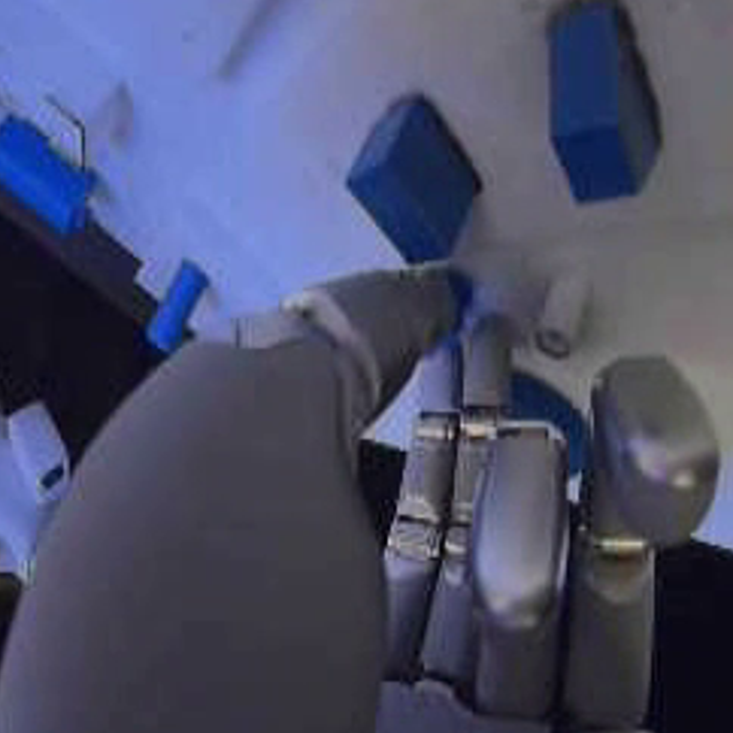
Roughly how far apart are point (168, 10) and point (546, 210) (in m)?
0.096

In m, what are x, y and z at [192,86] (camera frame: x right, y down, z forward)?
(-0.049, -0.067, 0.104)

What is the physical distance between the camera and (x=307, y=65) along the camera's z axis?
0.082m

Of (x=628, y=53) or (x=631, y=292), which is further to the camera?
(x=631, y=292)

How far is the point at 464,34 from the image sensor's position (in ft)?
0.195

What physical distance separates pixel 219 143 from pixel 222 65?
0.103 ft

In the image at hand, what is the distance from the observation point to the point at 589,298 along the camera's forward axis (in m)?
0.091

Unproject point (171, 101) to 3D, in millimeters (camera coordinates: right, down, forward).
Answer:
(-60, -70, 114)

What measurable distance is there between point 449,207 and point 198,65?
75 millimetres

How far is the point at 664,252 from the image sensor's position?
6.8 cm

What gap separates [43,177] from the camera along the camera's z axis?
16.8 cm

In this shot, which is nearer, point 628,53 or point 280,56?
point 628,53

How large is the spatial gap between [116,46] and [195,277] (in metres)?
0.098

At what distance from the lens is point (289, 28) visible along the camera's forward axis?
76 millimetres

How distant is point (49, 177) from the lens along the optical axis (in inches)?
6.68

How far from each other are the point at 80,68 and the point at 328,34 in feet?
0.331

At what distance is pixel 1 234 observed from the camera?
0.468 metres

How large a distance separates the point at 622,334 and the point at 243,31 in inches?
4.16

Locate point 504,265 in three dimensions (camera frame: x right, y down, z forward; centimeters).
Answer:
(3.4, -2.0, 9.7)

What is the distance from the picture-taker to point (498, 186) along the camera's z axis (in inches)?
3.12
